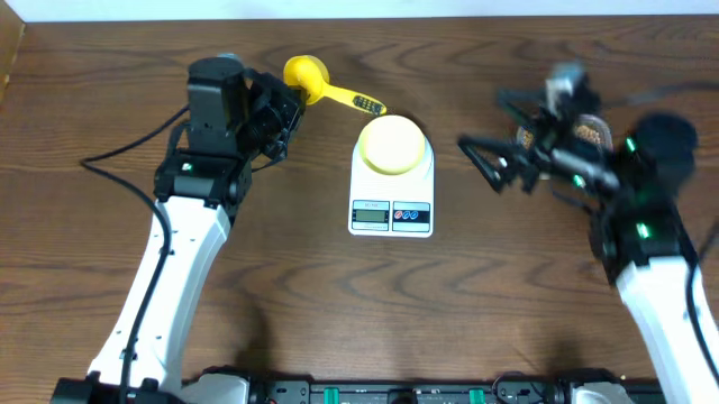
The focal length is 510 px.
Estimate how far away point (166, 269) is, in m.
0.453
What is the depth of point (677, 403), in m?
0.446
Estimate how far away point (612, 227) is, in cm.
52.8
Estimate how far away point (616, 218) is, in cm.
54.7
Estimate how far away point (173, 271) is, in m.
0.454
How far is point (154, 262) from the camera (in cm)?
45.7
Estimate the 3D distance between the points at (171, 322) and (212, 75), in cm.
24.6
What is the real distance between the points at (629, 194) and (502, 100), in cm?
20.1
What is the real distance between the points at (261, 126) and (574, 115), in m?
0.363
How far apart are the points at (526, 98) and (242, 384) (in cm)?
51.9
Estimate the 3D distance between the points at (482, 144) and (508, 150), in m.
0.035
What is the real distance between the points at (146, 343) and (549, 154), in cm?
42.8
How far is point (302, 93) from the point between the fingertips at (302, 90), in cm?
2.0
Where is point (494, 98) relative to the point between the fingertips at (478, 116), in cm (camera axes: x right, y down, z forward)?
2.8, -2.7, 2.8
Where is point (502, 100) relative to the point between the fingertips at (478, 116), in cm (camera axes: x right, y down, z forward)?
3.6, -2.4, 2.3
